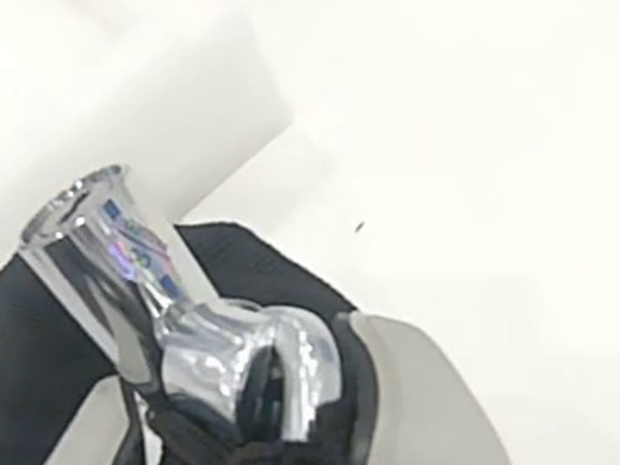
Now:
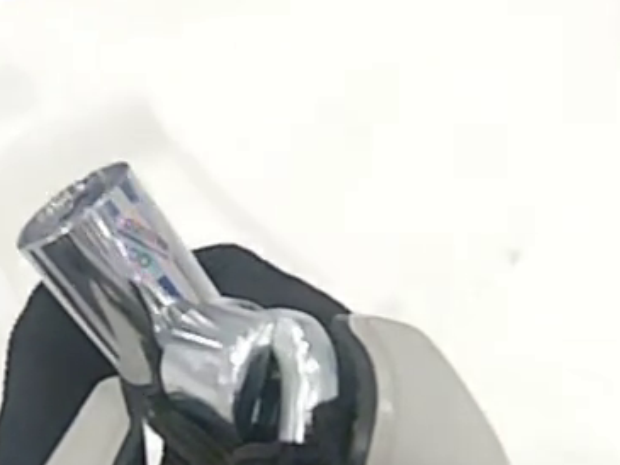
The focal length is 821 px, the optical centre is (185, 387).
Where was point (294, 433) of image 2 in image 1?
moved
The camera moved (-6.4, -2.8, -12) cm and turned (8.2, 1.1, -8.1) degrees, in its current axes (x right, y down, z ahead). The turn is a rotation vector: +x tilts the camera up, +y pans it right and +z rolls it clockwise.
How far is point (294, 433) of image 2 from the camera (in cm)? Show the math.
Match in image 1: it moved, so can't triangulate
Estimated depth ≈ 9.6 cm
